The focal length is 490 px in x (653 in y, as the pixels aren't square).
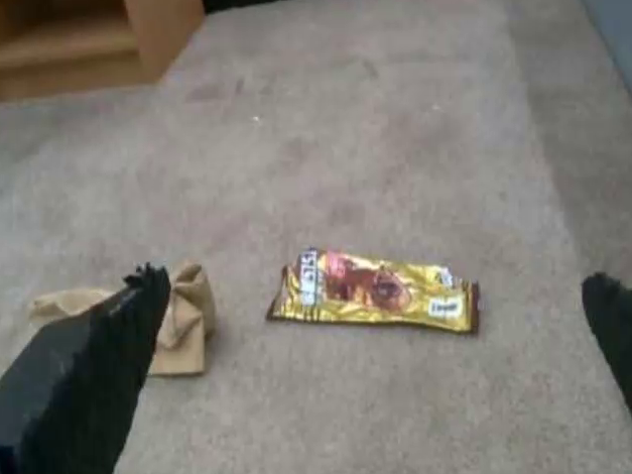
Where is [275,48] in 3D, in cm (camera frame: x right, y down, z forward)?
(-7.8, -27.4, 98.8)

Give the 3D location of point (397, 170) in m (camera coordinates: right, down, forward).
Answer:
(0.103, -0.061, 0.621)

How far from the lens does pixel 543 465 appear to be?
333 millimetres

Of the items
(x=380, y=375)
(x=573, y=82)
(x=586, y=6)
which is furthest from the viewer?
(x=586, y=6)

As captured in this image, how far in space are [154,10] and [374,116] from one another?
51.8 cm

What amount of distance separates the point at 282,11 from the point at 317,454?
0.91m

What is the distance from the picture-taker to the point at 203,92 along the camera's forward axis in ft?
2.97

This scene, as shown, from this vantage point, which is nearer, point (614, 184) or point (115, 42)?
point (614, 184)

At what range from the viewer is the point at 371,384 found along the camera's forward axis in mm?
409

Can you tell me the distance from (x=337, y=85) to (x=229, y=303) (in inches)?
16.31

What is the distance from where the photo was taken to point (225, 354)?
0.46 metres

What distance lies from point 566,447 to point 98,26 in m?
1.03

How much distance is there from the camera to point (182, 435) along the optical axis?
0.41m

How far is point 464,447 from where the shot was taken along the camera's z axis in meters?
0.35

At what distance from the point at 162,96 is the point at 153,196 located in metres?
0.28

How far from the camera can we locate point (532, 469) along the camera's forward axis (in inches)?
13.12

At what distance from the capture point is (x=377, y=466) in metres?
0.36

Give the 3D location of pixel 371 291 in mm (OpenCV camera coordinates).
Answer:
(54, 41, 473)

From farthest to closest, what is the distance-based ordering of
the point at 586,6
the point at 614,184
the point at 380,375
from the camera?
the point at 586,6 → the point at 614,184 → the point at 380,375

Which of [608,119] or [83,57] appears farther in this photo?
[83,57]

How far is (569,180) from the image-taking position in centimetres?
54.7

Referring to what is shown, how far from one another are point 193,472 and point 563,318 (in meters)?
0.33
